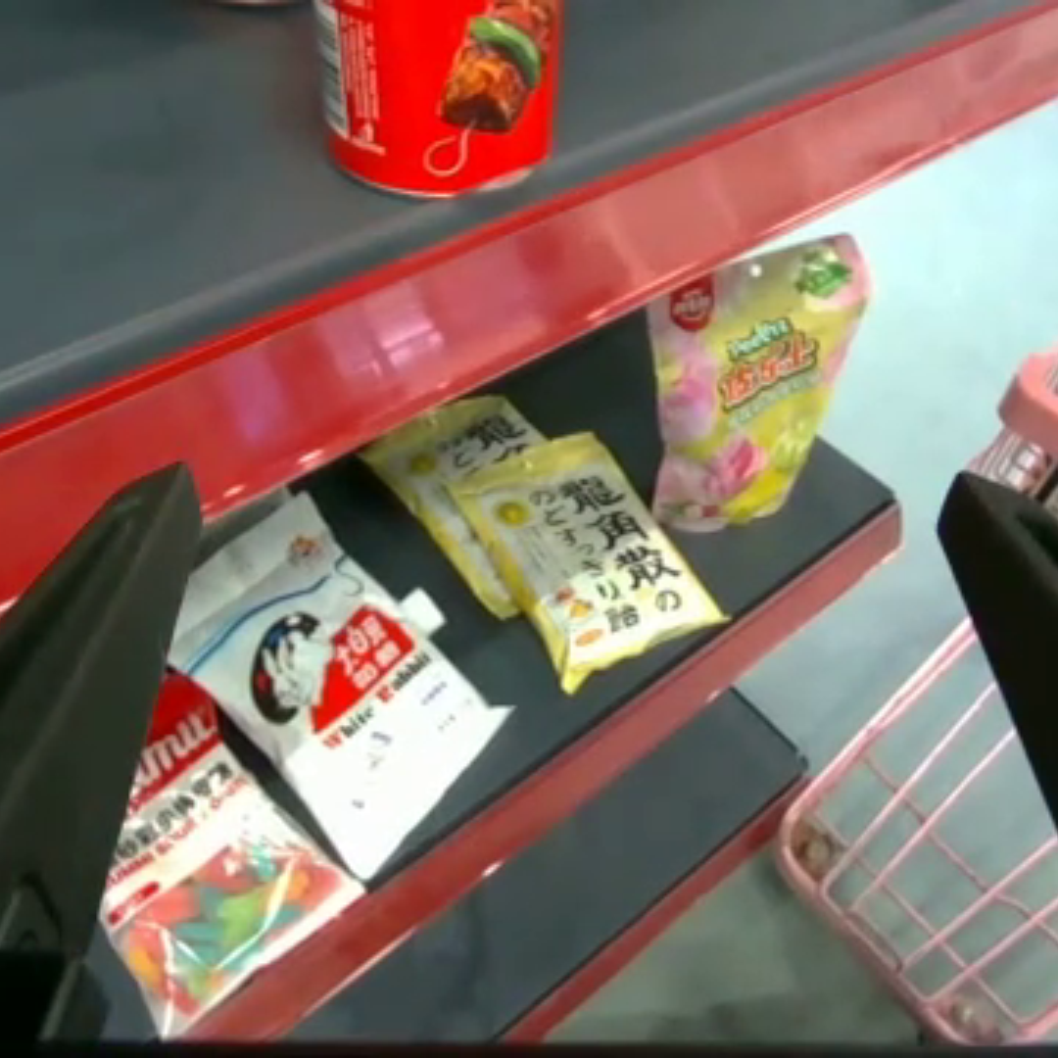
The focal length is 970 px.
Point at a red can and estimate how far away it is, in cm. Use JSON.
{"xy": [436, 63], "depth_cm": 23.8}
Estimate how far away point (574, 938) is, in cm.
94.5
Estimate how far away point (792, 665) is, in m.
1.256
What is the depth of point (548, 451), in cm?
76.1
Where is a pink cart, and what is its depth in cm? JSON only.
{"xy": [900, 877], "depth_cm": 108.2}
